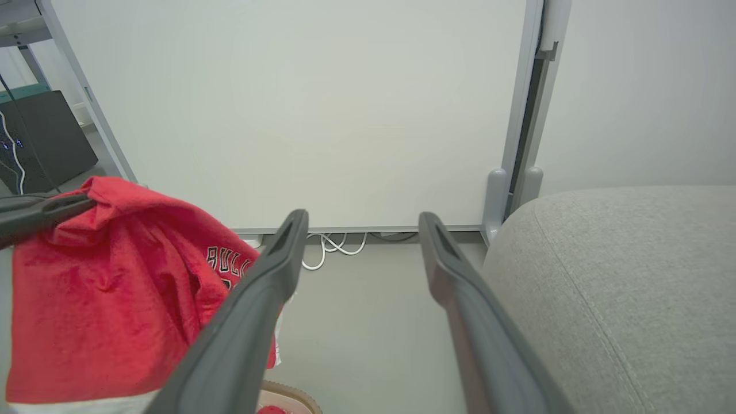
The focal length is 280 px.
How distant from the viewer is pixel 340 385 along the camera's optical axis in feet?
1.674

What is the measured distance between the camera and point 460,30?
0.514 metres

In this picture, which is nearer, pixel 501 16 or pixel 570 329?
pixel 570 329

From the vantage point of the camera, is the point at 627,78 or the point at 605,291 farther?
the point at 627,78

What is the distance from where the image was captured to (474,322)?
65mm

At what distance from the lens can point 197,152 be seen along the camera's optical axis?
708 mm

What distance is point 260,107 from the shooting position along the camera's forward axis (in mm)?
630

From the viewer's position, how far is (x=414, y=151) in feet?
2.135

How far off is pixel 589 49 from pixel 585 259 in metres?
0.469

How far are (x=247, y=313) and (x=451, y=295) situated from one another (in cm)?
5.2

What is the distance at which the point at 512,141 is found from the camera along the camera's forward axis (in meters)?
0.617

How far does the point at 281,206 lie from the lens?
77.3 cm

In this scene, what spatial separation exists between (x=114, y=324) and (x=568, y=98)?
29.32 inches

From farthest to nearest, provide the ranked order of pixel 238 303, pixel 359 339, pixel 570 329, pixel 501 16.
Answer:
pixel 359 339 > pixel 501 16 > pixel 570 329 > pixel 238 303

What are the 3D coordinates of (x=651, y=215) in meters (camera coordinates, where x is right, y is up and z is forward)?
(0.303, -0.011, 0.284)

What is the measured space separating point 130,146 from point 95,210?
73.6 centimetres

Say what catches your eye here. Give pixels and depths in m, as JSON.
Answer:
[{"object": "clothing", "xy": [120, 287], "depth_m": 0.166}]

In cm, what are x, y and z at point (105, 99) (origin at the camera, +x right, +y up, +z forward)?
(-63.0, 25.6, 65.6)
